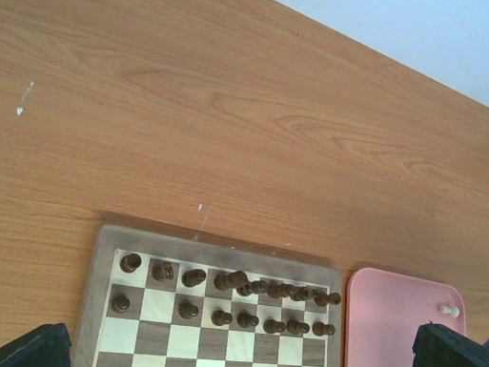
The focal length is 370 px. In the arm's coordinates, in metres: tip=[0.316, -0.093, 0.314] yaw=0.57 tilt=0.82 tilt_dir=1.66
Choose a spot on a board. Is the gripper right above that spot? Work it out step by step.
Board: pixel (144, 350)
Spot straight below the gripper: (108, 325)
Offset right in the picture ≈ 0.034 m
Offset up in the picture ≈ -0.023 m
Picture right, in the arm's axes = (cos(yaw), sin(yaw)) = (cos(0.57), sin(0.57)) = (0.842, 0.540)
Picture up, in the arm's axes = (-sin(yaw), cos(yaw)) = (-0.540, 0.842)
Move = offset right · picture right + offset up · picture up = 0.034 · (0.842, 0.540) + (-0.023) · (-0.540, 0.842) = (0.041, -0.001) m
Goal = tip + move = (0.316, -0.093) + (0.041, -0.001) = (0.357, -0.094) m
Length of the move = √(0.041² + (-0.001)²) = 0.041 m
Lined up (within 0.02 m)? 0.041 ≥ 0.02, so no
